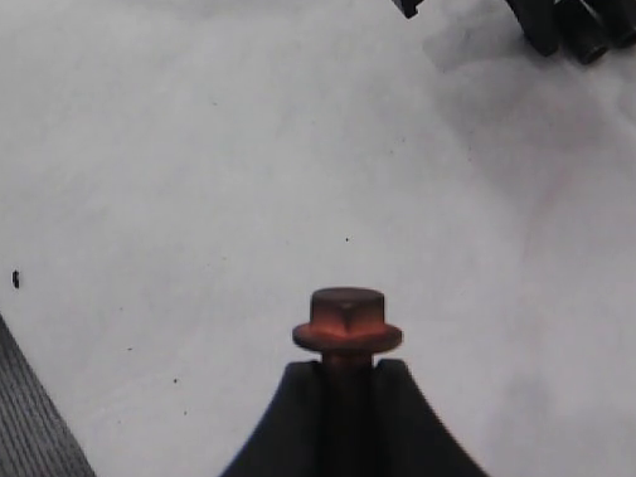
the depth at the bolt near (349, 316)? 10.7 cm.
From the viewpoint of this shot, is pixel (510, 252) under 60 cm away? Yes.
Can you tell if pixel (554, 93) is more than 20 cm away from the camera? Yes.
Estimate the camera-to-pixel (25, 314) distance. 28.8 cm.
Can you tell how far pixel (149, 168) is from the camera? 30.8 cm.
